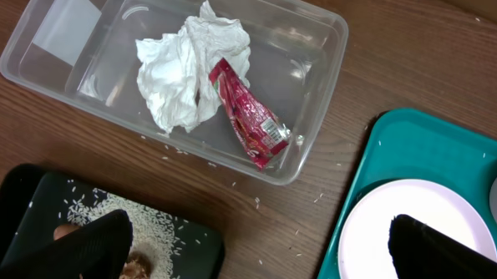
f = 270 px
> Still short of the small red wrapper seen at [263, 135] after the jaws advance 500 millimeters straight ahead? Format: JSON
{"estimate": false}
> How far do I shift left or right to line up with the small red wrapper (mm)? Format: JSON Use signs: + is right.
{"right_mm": 2}
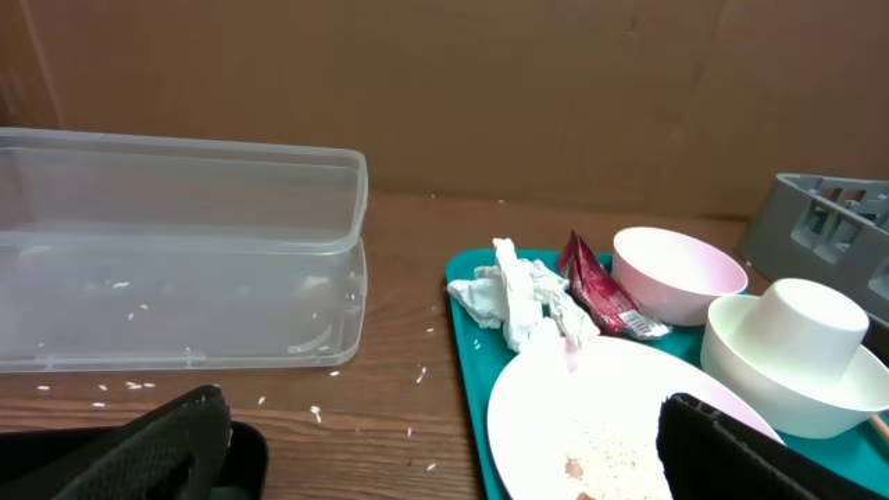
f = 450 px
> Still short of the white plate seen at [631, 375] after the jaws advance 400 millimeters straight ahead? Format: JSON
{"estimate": false}
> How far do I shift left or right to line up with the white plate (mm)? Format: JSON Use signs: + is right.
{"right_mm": 133}
